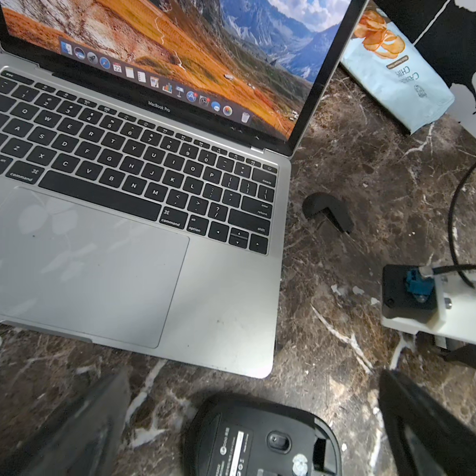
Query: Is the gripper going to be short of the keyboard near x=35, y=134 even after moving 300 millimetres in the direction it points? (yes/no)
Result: No
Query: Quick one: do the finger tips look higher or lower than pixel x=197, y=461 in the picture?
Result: Higher
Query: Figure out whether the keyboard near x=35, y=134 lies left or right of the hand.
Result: Left
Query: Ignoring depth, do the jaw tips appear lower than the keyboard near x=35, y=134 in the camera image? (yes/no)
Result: Yes
